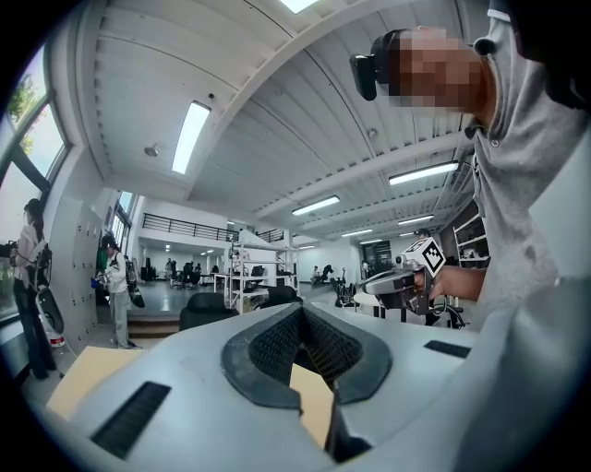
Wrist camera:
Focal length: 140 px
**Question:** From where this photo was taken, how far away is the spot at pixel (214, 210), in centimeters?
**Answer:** 317.2cm

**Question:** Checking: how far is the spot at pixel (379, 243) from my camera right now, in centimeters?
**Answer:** 463.3cm

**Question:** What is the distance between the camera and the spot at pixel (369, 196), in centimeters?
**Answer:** 323.9cm

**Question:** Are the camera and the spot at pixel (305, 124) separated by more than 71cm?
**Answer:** Yes

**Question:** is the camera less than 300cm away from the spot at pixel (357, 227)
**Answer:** No

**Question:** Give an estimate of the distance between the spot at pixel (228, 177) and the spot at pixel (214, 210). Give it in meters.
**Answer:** 1.237m

